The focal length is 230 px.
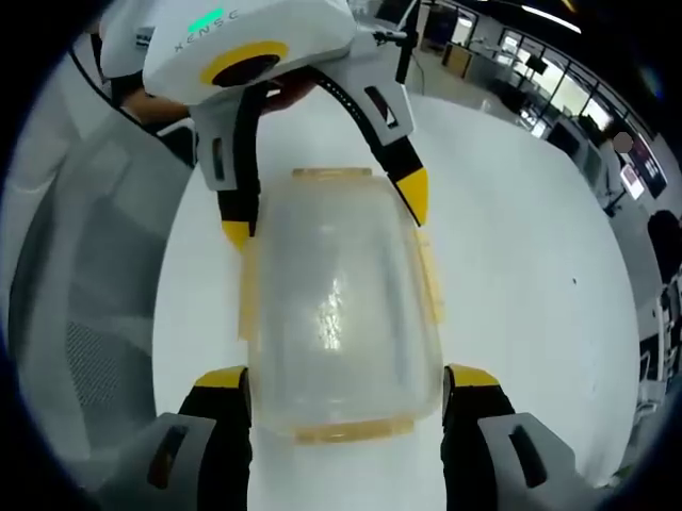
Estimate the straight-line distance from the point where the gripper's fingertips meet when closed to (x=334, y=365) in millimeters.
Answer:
38

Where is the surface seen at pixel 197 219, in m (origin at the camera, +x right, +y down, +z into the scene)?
(-0.174, -0.050, 0.222)

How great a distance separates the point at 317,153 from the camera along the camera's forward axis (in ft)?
0.914

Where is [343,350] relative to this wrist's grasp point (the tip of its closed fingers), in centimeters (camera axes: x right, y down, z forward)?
(-1.2, 1.1, 3.1)

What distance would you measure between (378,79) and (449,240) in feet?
0.634

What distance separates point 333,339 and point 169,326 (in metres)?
0.167

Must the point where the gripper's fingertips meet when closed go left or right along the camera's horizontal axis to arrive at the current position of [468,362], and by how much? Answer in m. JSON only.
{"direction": "right", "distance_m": 0.108}

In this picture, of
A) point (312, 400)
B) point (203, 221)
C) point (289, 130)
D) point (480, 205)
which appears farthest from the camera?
point (289, 130)

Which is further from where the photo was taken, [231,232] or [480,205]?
[480,205]

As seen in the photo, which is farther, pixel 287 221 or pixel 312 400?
pixel 287 221

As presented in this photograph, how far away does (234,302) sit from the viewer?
18.8 centimetres

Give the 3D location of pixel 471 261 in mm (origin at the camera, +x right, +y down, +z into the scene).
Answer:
(143, -1, 226)

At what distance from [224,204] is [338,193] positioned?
0.349 feet

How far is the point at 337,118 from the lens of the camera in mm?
326

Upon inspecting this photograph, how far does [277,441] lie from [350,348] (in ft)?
0.330

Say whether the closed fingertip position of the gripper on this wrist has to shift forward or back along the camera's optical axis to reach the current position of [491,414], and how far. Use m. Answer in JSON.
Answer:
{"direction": "back", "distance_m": 0.073}

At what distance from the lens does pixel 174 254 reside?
20.1cm

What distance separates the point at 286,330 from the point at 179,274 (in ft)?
0.459

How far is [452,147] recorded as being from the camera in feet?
1.057

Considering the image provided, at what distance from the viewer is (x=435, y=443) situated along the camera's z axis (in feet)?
0.470

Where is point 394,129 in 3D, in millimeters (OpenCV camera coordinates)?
(27, -72, 105)

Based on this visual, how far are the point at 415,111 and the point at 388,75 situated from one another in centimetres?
38.0

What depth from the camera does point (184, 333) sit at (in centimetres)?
16.9

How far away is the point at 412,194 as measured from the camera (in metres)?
0.137

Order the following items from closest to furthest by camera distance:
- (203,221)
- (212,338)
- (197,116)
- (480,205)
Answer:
(197,116) → (212,338) → (203,221) → (480,205)

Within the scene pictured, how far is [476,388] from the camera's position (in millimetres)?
75
